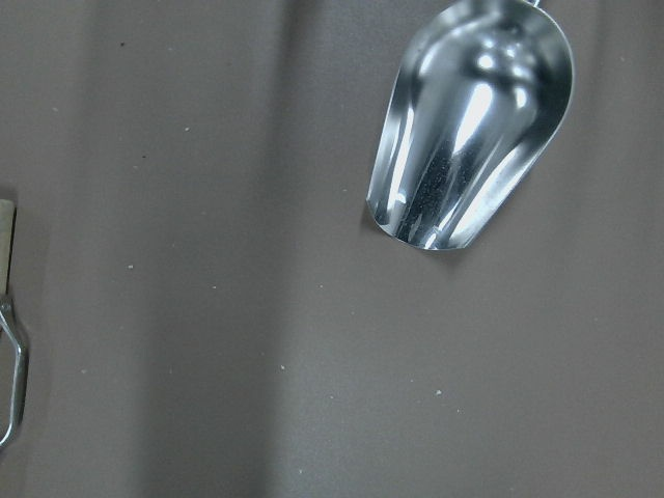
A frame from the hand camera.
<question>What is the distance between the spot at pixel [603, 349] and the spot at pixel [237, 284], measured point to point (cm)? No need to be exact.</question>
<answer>24 cm</answer>
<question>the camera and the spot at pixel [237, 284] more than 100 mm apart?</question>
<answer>yes</answer>
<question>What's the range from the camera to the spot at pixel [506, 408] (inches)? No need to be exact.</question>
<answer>12 in</answer>
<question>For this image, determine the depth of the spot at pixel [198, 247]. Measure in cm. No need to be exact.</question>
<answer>31 cm</answer>
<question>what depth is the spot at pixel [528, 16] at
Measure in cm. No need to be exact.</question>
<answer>27 cm</answer>
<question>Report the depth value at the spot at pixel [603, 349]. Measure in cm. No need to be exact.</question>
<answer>31 cm</answer>
